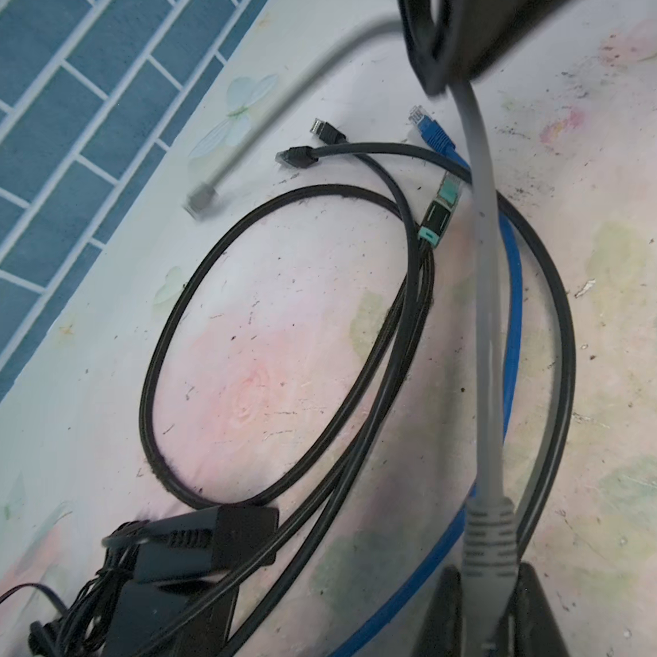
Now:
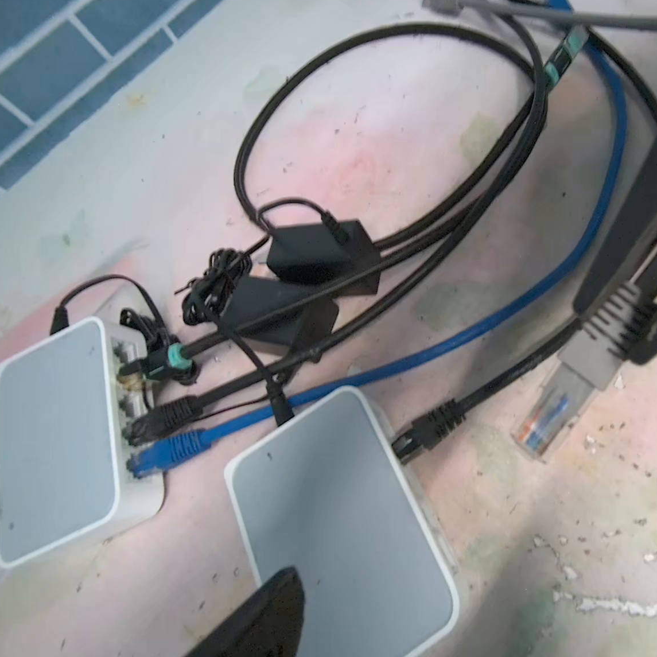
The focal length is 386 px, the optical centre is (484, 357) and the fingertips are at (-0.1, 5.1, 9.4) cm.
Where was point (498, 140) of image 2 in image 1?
[383, 330]
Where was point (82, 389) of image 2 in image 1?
out of view
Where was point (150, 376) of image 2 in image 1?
out of view
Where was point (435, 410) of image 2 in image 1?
out of view
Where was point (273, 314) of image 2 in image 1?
[145, 651]
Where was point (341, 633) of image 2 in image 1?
out of view
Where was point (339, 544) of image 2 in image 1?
out of view
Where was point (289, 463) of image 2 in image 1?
out of view
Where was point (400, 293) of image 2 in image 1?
[293, 575]
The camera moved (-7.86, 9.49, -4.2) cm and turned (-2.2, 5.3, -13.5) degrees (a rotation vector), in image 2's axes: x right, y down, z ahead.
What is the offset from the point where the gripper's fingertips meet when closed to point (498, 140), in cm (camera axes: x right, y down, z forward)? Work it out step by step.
Match in image 1: (383, 330)
Lens distortion: small, but non-square pixels can throw off triangulation
Depth by eye ≈ 25.2 cm
Right of the camera ≈ 0.9 cm
Down from the camera ≈ -13.3 cm
From the fingertips = (right, down, depth) - fingertips = (0.9, -13.3, 25.2) - (-0.1, 5.1, 9.4) = (1.0, -18.4, 15.8) cm
Between the fingers? no
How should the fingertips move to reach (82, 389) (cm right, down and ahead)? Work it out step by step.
Match in image 1: out of view, so can't triangulate
Depth by eye ≈ 19.7 cm
Right of the camera ≈ -20.5 cm
Down from the camera ≈ 1.4 cm
From the fingertips = (right, down, depth) - fingertips = (-20.5, 1.4, 19.7) - (-0.1, 5.1, 9.4) = (-20.4, -3.7, 10.3) cm
Between the fingers? no
